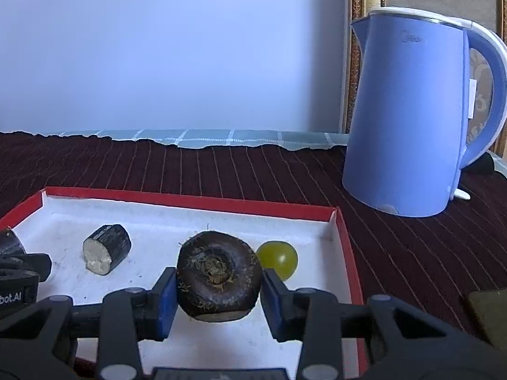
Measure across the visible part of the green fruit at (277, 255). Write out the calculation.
Real size ≈ 3.3 cm
Edges: (260, 245), (296, 268)
Size in pixels = √((296 - 260)² + (268 - 245)²) = 43 px
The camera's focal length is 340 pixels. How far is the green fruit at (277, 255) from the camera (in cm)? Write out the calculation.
Depth = focal length · real size / size in pixels = 340 · 3.3 / 43 = 26.1 cm
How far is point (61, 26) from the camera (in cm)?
85.3
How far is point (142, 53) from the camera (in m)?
0.84
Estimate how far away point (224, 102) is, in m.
0.85
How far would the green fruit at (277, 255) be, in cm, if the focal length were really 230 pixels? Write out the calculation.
Depth = focal length · real size / size in pixels = 230 · 3.3 / 43 = 17.7 cm
